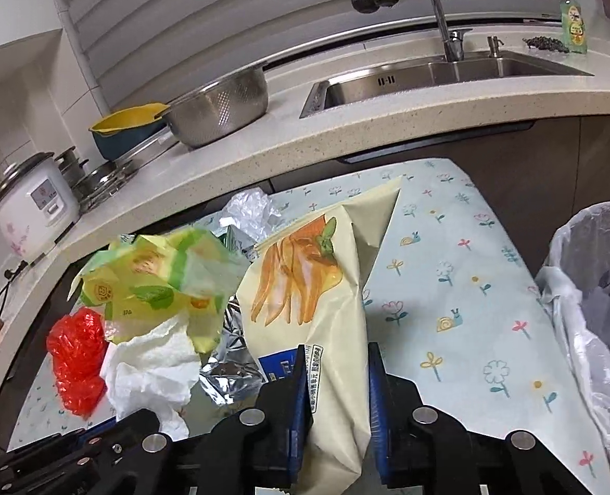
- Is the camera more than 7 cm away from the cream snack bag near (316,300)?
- yes
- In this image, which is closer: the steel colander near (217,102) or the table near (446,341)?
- the table
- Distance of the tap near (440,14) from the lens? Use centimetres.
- 61 cm
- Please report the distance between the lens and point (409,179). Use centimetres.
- 37 cm
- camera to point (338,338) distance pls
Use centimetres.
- 11 cm
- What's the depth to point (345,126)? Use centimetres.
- 40 cm
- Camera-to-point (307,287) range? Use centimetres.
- 13 cm
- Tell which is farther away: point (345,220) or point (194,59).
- point (194,59)
